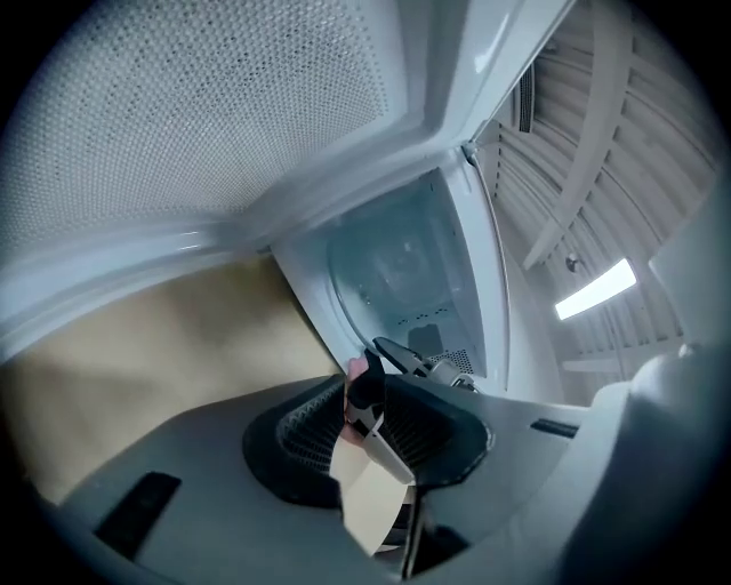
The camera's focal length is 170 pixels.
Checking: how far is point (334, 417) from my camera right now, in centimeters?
9.0 cm

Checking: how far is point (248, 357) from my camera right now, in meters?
0.151 m

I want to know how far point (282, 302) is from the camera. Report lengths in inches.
8.6 in

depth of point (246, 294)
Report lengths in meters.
0.170 m

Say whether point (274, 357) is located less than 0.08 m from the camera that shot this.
no

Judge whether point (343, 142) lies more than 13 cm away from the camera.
no

